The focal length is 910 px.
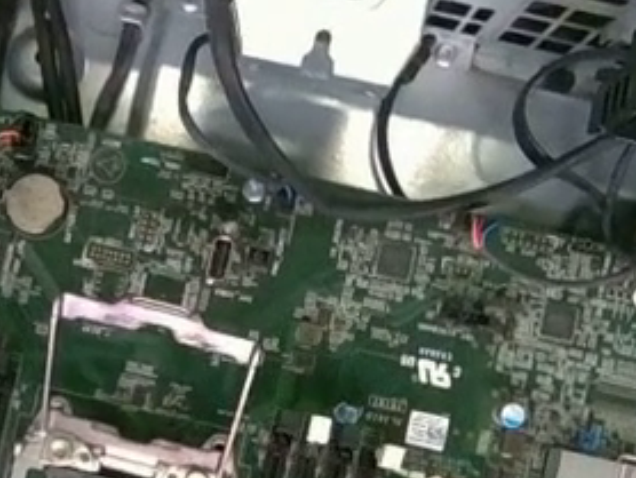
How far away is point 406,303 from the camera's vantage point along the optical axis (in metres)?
0.312

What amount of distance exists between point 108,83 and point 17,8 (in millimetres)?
45

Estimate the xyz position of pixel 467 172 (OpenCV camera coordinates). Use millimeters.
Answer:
(52, -23, 334)

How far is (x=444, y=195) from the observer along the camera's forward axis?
33.2 centimetres

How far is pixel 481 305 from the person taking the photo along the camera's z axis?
0.315m

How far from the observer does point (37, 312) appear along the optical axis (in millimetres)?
297

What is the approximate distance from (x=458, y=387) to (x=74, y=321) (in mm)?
131

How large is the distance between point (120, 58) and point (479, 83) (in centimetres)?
12.9

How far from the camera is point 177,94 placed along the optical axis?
12.83 inches

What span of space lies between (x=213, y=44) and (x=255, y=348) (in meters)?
0.103

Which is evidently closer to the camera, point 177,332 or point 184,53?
point 177,332

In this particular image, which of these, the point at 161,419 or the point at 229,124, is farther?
the point at 229,124

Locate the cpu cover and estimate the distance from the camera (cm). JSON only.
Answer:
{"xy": [145, 460], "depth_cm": 28.8}

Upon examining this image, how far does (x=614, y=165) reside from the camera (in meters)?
0.327

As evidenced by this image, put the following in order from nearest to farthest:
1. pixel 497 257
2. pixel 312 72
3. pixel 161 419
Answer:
1. pixel 312 72
2. pixel 161 419
3. pixel 497 257

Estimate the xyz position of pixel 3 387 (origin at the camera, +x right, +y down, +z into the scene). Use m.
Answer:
(-0.104, 0.049, 0.288)

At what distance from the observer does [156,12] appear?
32.9cm

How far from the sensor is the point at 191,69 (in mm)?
316
